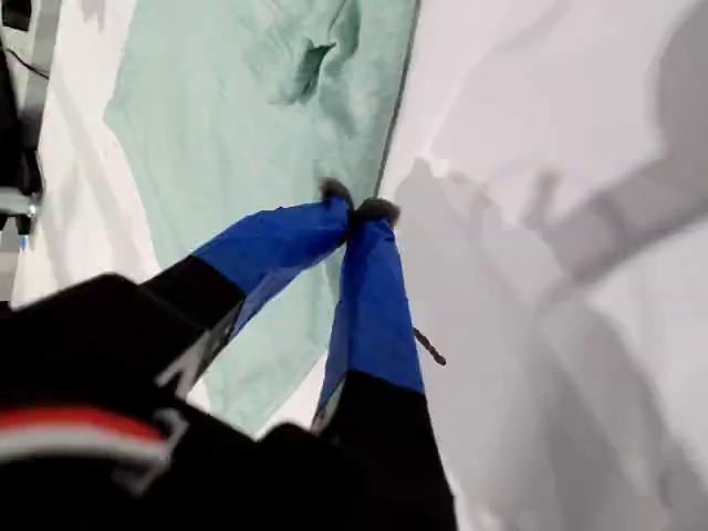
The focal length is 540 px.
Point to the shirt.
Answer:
(243, 111)

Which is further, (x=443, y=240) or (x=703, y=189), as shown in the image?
(x=443, y=240)

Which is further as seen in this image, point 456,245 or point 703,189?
point 456,245

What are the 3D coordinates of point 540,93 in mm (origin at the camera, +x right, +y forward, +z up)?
(50, 145, 46)

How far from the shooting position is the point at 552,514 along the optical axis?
0.488ft

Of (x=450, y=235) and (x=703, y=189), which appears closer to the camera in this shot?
(x=703, y=189)

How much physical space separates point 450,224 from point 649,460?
0.268 ft

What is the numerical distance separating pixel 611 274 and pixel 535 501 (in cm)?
6.7

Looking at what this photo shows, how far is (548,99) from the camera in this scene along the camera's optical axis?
5.65 inches

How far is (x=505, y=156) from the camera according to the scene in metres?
0.154

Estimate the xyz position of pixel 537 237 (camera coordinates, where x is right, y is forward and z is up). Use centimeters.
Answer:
(5.1, 14.8, 0.8)

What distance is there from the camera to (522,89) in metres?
0.149

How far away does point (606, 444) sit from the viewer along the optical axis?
0.450 ft

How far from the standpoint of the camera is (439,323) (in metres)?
0.175

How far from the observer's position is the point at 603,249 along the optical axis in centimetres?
13.5

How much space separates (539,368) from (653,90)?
7.5 cm

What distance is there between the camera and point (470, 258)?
0.165m

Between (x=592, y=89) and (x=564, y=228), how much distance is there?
35 millimetres
